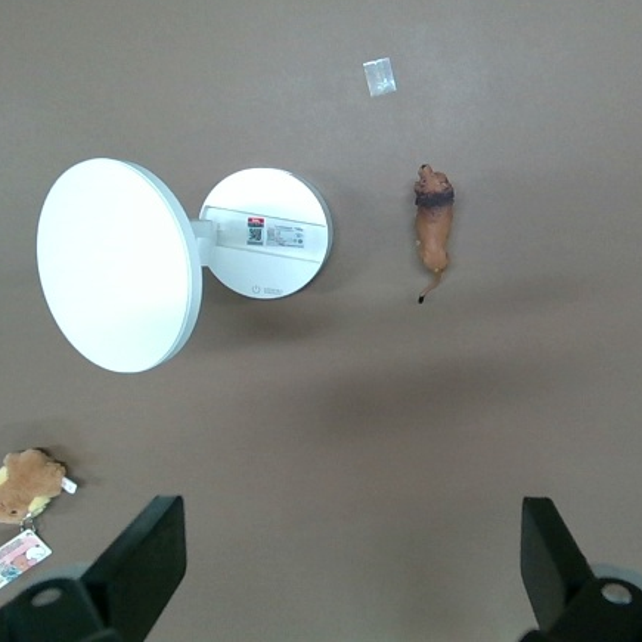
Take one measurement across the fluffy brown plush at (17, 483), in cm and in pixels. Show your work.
Real size ≈ 5.7 cm
Endpoints: (1, 468), (43, 507)
Size in the image = √((43 − 1)² + (507 − 468)²) = 57 px
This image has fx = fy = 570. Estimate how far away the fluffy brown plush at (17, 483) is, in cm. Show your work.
Depth = focal length × real size ÷ size in the image = 570 × 5.7 ÷ 57 = 57.0 cm
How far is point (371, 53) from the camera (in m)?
0.51
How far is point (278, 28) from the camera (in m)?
0.51
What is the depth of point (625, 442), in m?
0.58
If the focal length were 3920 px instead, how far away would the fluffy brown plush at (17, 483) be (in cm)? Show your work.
Depth = focal length × real size ÷ size in the image = 3920 × 5.7 ÷ 57 = 392.0 cm
